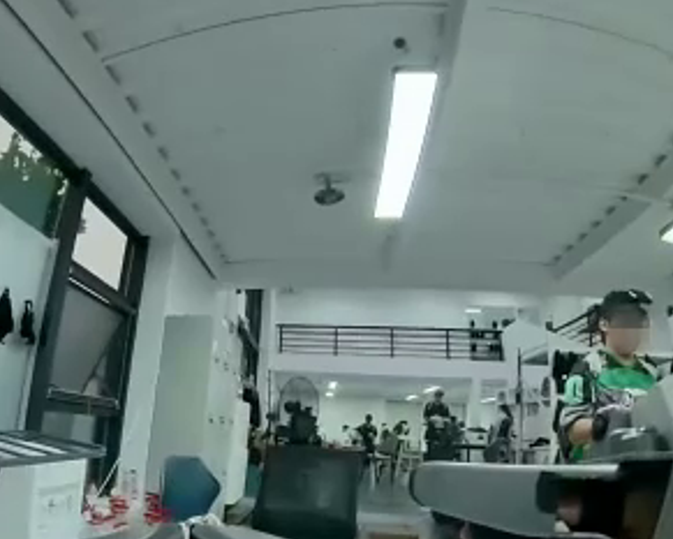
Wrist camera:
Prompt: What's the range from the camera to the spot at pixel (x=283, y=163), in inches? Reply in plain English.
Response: Measured from the camera, the spot at pixel (x=283, y=163) is 103.0 inches away.

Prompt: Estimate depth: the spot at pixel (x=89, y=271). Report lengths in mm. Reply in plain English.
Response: In this image, the depth of the spot at pixel (x=89, y=271) is roughly 1867 millimeters.

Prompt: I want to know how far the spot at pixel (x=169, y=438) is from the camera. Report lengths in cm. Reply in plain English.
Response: Looking through the camera, the spot at pixel (x=169, y=438) is about 203.8 centimeters away.

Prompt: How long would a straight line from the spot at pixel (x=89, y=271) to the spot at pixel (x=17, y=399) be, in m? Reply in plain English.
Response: The vector from the spot at pixel (x=89, y=271) to the spot at pixel (x=17, y=399) has a length of 0.957 meters.

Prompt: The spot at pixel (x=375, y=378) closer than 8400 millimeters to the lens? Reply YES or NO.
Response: YES

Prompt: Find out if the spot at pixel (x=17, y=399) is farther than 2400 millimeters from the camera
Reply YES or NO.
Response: NO

